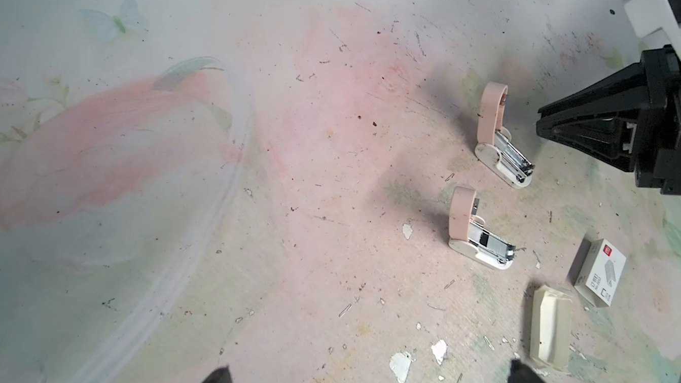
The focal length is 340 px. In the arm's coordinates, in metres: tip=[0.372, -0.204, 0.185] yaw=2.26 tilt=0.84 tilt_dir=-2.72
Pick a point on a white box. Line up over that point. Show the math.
White box: at (602, 268)
Spot straight below the gripper: (300, 336)
Gap right in the picture ≈ 0.289 m
Gap up in the picture ≈ 0.050 m
Picture right, in the arm's axes = (cos(yaw), sin(yaw)) = (cos(2.26), sin(2.26)) = (-0.636, 0.772)
Picture up, in the arm's axes = (-sin(yaw), cos(yaw)) = (-0.772, -0.636)
Move = gap right × picture right + gap up × picture up = 0.289 × (-0.636, 0.772) + 0.050 × (-0.772, -0.636) = (-0.222, 0.191) m
New position = tip + move = (0.372, -0.204) + (-0.222, 0.191) = (0.150, -0.013) m
Length of the move = √((-0.222)² + 0.191²) = 0.293 m
Lined up already (within 0.02 m)? 0.293 ≥ 0.02, so no
